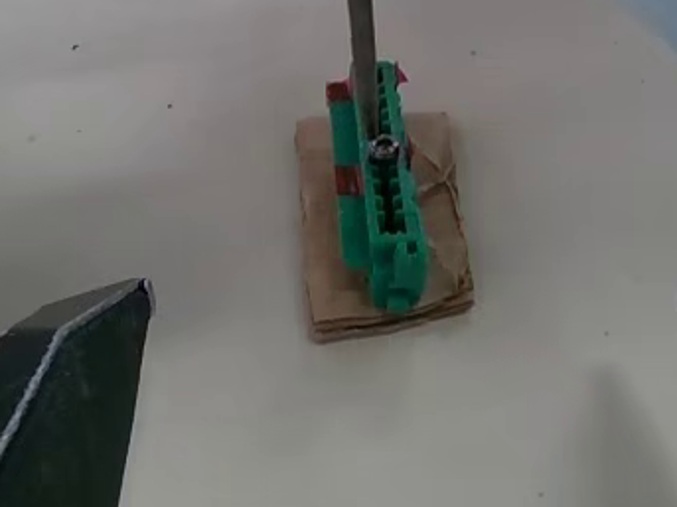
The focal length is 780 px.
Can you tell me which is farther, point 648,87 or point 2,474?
point 648,87

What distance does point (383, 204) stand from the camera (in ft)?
0.39

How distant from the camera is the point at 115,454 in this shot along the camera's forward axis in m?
0.10

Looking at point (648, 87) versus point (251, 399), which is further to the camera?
point (648, 87)

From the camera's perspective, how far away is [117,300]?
0.10 metres

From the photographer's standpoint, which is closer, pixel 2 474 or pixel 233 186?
pixel 2 474

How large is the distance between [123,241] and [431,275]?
53 millimetres

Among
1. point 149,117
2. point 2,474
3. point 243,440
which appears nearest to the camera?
point 2,474

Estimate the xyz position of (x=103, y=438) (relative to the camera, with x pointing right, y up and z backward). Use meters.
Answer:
(-0.027, -0.021, -0.089)

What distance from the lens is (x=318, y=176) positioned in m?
0.14

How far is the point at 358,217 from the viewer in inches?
4.72

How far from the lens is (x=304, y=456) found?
0.352 feet

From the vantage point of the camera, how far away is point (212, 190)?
0.14 metres

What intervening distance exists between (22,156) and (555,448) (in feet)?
0.36

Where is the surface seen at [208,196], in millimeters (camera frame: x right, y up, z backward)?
(-23, 10, -140)

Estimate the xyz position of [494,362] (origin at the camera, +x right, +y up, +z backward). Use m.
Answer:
(0.023, -0.016, -0.115)

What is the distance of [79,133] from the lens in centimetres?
15.2

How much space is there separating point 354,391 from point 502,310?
0.03 m

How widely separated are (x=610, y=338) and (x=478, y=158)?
0.139 ft

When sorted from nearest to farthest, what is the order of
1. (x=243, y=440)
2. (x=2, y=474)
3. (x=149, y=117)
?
(x=2, y=474), (x=243, y=440), (x=149, y=117)

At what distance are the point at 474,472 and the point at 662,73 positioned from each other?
9.8 centimetres

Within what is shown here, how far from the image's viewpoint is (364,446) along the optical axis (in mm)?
108

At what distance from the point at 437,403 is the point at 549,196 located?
0.150 feet
